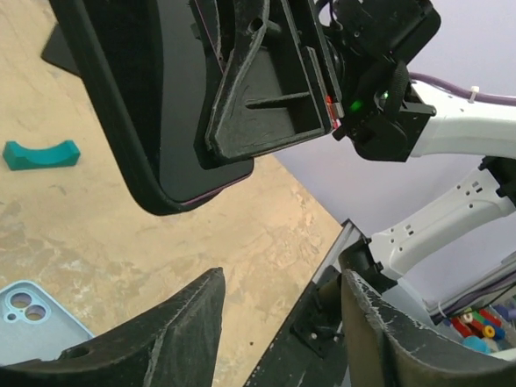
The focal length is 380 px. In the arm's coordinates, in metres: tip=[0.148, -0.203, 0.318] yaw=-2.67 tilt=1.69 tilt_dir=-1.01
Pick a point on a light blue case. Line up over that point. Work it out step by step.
Light blue case: at (18, 328)
Spot straight below the gripper: below the picture
Error right in the picture ≈ -0.083 m
Error up in the picture ≈ 0.092 m
Picture right, in the arm's axes = (cos(yaw), sin(yaw)) = (cos(-2.67), sin(-2.67)) = (-0.891, -0.454)
Picture up, in the arm's axes = (-sin(yaw), cos(yaw)) = (0.454, -0.891)
Move = error right × picture right + error up × picture up = -0.083 × (-0.891, -0.454) + 0.092 × (0.454, -0.891) = (0.116, -0.044) m
New position = tip + move = (0.148, -0.203) + (0.116, -0.044) = (0.264, -0.247) m
Length of the move = √(0.116² + (-0.044)²) = 0.124 m
Lined up before moving (within 0.02 m)? 0.124 ≥ 0.02, so no
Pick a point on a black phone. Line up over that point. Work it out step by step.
Black phone: at (142, 43)
Spot straight below the gripper: below the picture
Error right in the picture ≈ -0.086 m
Error up in the picture ≈ 0.046 m
Picture right, in the arm's axes = (cos(yaw), sin(yaw)) = (cos(-2.67), sin(-2.67)) = (-0.891, -0.454)
Picture up, in the arm's axes = (-sin(yaw), cos(yaw)) = (0.454, -0.891)
Move = error right × picture right + error up × picture up = -0.086 × (-0.891, -0.454) + 0.046 × (0.454, -0.891) = (0.098, -0.002) m
New position = tip + move = (0.148, -0.203) + (0.098, -0.002) = (0.246, -0.205) m
Length of the move = √(0.098² + (-0.002)²) = 0.098 m
Lined up before moving (within 0.02 m)? 0.098 ≥ 0.02, so no
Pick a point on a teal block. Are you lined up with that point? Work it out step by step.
Teal block: at (24, 158)
Spot straight below the gripper: below the picture
Error right in the picture ≈ -0.178 m
Error up in the picture ≈ 0.277 m
Picture right, in the arm's axes = (cos(yaw), sin(yaw)) = (cos(-2.67), sin(-2.67)) = (-0.891, -0.454)
Picture up, in the arm's axes = (-sin(yaw), cos(yaw)) = (0.454, -0.891)
Move = error right × picture right + error up × picture up = -0.178 × (-0.891, -0.454) + 0.277 × (0.454, -0.891) = (0.284, -0.166) m
New position = tip + move = (0.148, -0.203) + (0.284, -0.166) = (0.432, -0.369) m
Length of the move = √(0.284² + (-0.166)²) = 0.329 m
Lined up (within 0.02 m)? 0.329 ≥ 0.02, so no
